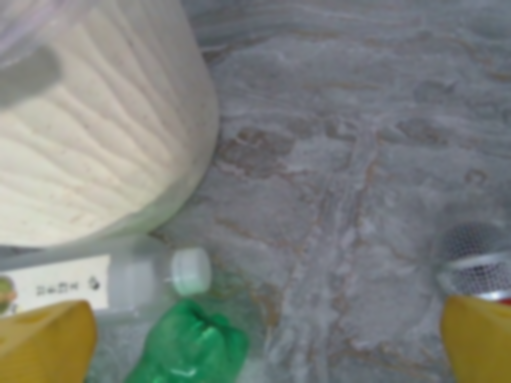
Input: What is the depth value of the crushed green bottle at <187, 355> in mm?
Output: 204 millimetres
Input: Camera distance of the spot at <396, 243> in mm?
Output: 250 millimetres
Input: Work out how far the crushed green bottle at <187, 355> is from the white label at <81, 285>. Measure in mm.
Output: 82 millimetres
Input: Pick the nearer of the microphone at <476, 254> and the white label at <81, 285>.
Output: the microphone
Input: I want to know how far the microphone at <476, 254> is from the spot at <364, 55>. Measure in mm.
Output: 192 millimetres
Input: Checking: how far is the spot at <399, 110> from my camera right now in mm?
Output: 281 millimetres
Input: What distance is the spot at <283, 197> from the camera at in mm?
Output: 279 millimetres
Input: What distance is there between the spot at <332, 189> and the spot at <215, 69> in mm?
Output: 161 millimetres
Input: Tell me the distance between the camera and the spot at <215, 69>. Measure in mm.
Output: 331 millimetres
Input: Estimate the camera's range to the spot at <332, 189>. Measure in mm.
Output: 272 millimetres
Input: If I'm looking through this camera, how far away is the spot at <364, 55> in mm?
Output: 303 millimetres
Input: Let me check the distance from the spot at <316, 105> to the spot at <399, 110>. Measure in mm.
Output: 68 millimetres
